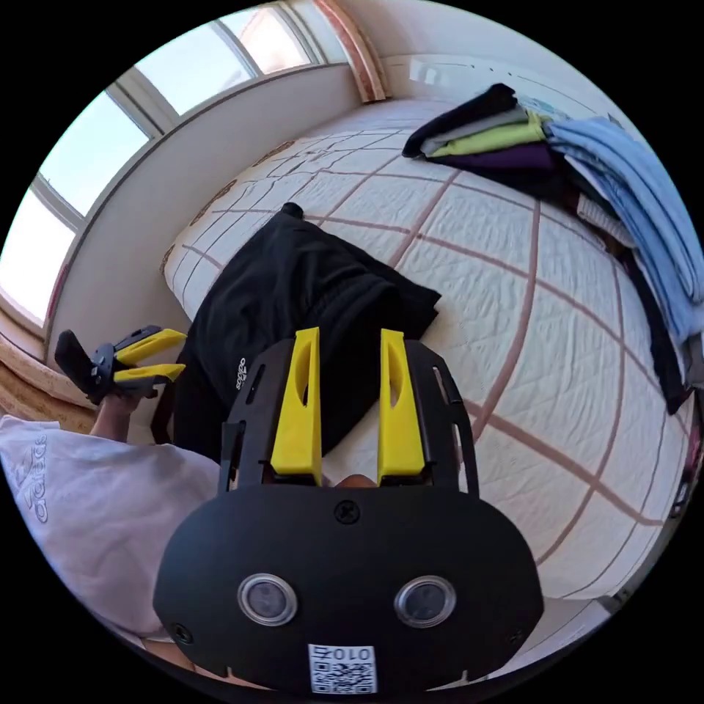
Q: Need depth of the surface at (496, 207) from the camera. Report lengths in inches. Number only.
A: 10.2
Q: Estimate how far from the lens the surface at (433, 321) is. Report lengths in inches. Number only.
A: 9.1
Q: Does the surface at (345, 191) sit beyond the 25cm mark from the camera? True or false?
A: true
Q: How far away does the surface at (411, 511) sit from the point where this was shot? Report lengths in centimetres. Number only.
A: 4.4
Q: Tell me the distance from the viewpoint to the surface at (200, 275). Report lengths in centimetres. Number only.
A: 46.3
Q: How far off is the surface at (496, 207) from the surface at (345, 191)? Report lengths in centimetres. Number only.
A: 32.8
